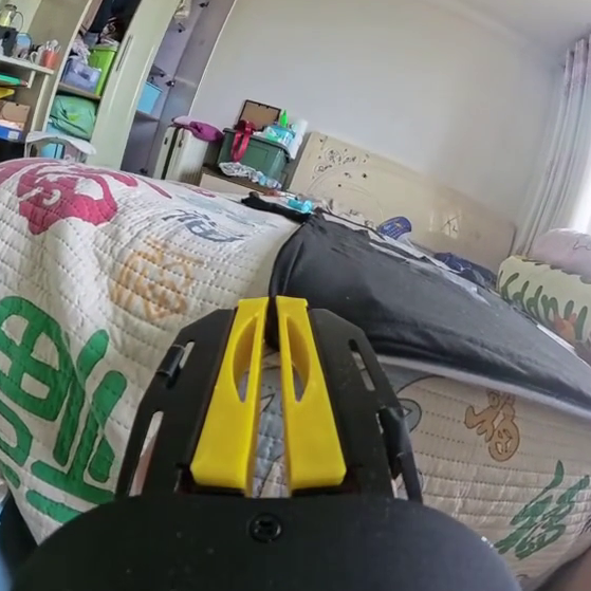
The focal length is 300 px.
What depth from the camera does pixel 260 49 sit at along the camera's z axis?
2607 millimetres

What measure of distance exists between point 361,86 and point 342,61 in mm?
350

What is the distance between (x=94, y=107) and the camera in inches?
80.82

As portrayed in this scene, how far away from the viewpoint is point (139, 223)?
292mm

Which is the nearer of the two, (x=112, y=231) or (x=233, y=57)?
(x=112, y=231)

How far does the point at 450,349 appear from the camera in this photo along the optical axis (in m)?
0.23

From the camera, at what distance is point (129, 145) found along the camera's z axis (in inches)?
110.06

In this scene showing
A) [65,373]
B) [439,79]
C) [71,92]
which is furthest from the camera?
[439,79]

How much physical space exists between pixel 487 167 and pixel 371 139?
1.34 m

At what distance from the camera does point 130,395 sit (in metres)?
0.20

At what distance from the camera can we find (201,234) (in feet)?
1.08

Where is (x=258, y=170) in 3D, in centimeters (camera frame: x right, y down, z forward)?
(-33.4, -116.7, 262.4)

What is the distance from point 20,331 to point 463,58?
13.256ft

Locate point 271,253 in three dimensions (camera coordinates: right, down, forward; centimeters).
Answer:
(-2.9, -5.0, 35.1)

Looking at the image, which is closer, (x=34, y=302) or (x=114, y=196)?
(x=34, y=302)

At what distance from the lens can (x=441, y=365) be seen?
21.9 centimetres

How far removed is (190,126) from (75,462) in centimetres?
296.6

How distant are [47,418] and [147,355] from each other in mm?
117

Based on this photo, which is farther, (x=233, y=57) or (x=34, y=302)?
(x=233, y=57)

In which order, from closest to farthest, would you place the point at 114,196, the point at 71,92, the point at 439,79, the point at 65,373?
the point at 65,373, the point at 114,196, the point at 71,92, the point at 439,79

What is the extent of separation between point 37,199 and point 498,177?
148.29 inches

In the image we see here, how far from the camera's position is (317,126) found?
2.84 meters

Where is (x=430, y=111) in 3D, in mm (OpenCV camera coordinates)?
(1477, -1939, 2646)
